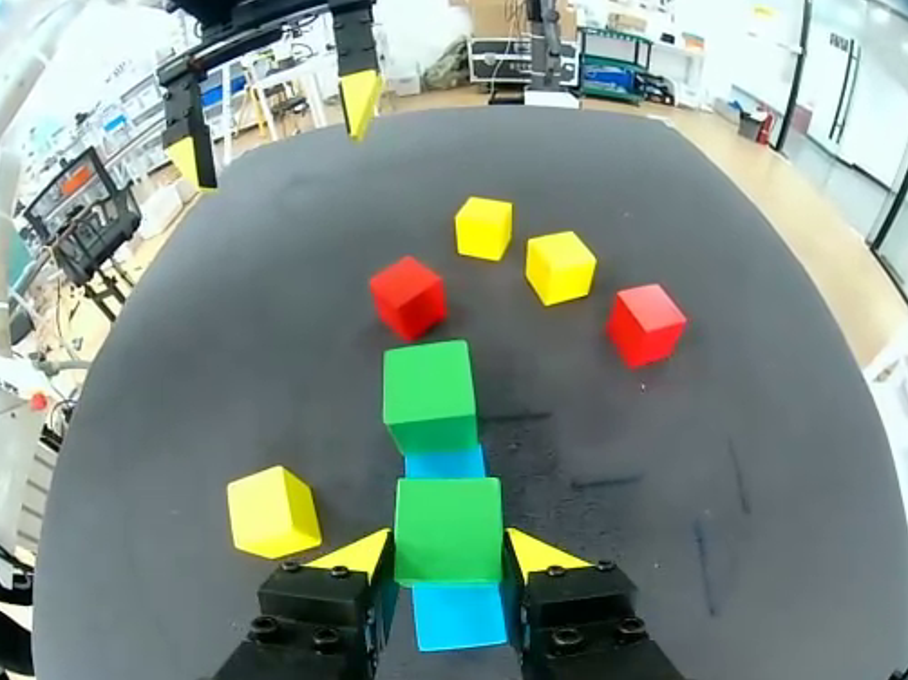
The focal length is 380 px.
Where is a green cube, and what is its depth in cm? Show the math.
Position in the image: (447, 518)
Edges: (395, 532), (502, 530)
Size in pixels = sqrt((502 - 395)**2 + (532 - 530)**2) = 107 px
Real size ~ 2.8 cm
Distance = focal length * real size / size in pixels = 380 * 2.8 / 107 = 9.9 cm
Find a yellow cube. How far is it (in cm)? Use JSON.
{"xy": [561, 264], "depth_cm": 19.8}
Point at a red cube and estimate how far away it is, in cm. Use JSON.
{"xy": [644, 326], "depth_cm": 17.3}
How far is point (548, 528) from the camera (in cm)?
15.6
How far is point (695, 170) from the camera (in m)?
0.32
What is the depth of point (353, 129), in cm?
15.0
